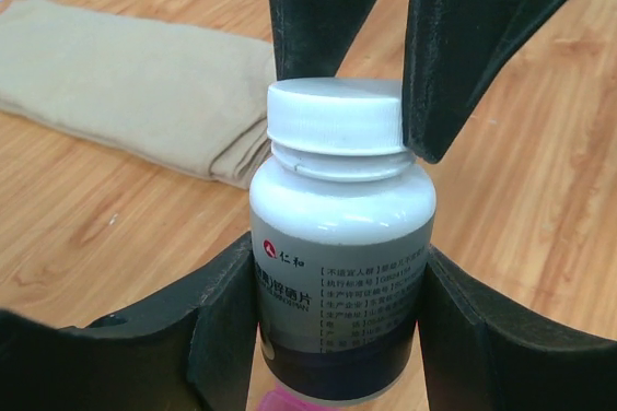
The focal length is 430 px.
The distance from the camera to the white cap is 9 cm.
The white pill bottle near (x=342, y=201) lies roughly 5 cm from the fingertips.
